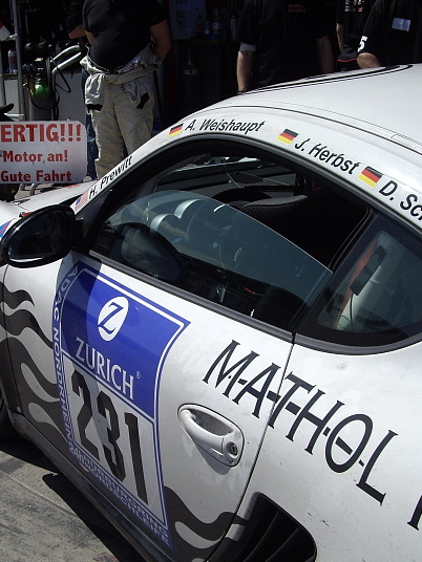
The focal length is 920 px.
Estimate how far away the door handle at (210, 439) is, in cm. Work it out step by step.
Edges: (178, 410), (241, 455)
Real size ≈ 14.3 cm
Size in pixels = √((241 - 178)² + (455 - 410)²) = 77 px
Depth = focal length · real size / size in pixels = 920 · 14.3 / 77 = 170.9 cm
